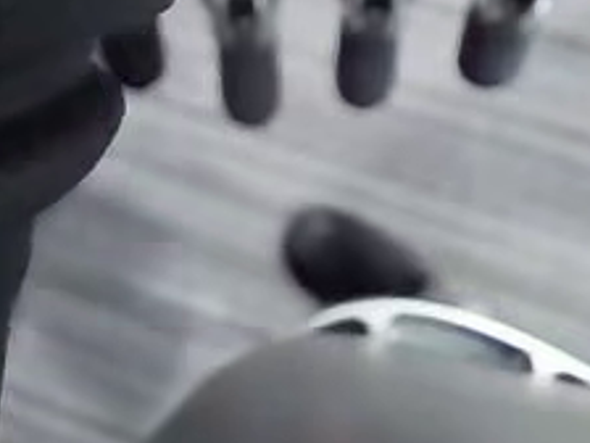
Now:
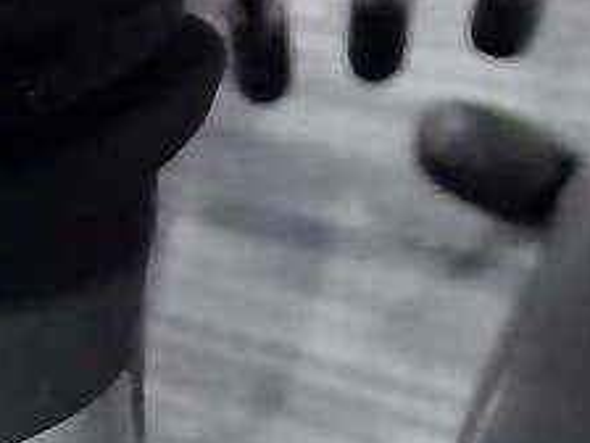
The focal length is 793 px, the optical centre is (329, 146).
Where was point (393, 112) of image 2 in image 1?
[266, 210]
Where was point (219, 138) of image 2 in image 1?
[95, 211]
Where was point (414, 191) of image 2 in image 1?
[275, 286]
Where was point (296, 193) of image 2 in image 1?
[161, 276]
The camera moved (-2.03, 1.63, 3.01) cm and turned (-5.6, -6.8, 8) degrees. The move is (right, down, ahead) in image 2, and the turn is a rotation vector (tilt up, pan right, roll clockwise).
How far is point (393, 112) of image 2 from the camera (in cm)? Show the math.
Same point in image 1: (266, 210)
Lens distortion: small
Without the rotation = (266, 210) rotated by (5.6, 6.8, -8) degrees = (364, 134)
Shift in x = 364 - 393 = -29 px
Pixels from centre = 364 - 329 = 35 px
Depth = (focal length * move right - pixels from centre * move ahead) / shift = (793 * (-2.03) - 35 * 3.01) / (-29) = (-1609.79 - 105.35) / (-29) = -1715.14 / (-29) = 59.1 cm
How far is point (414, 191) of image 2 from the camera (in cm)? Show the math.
Same point in image 1: (275, 286)
Lens distortion: small
Without the rotation = (275, 286) rotated by (5.6, 6.8, -8) degrees = (383, 207)
Shift in x = 383 - 414 = -31 px
Pixels from centre = 383 - 329 = 54 px
Depth = (focal length * move right - pixels from centre * move ahead) / shift = (793 * (-2.03) - 54 * 3.01) / (-31) = (-1609.79 - 162.54) / (-31) = -1772.33 / (-31) = 57.2 cm
